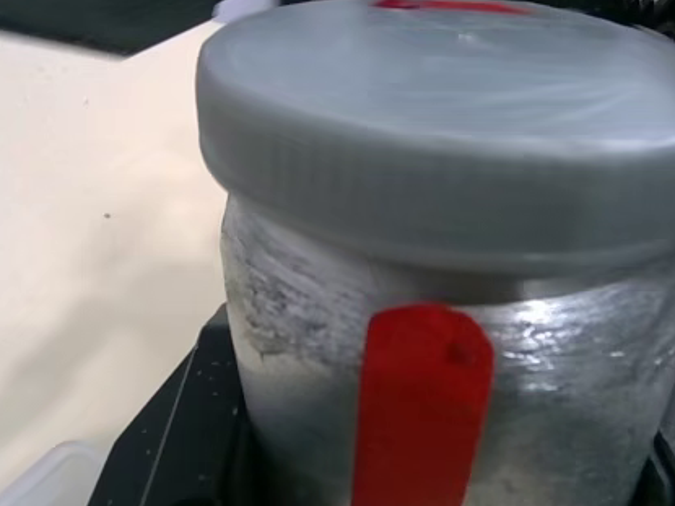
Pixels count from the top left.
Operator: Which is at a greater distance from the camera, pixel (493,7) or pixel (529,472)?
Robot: pixel (493,7)
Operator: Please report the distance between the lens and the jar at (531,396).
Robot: 2.1 inches
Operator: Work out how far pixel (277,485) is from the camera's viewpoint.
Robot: 2.6 inches
